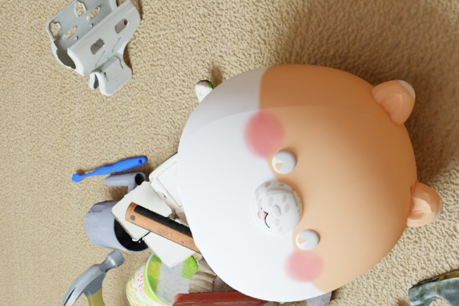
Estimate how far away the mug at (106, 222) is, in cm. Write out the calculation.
Endpoints: (115, 173), (115, 250)
Actual size ≈ 12.2 cm
Size in pixels = 250 - 173 = 77 px
Focal length ≈ 710 px
Depth = focal length · actual size / size in pixels = 710 · 12.2 / 77 = 112.5 cm
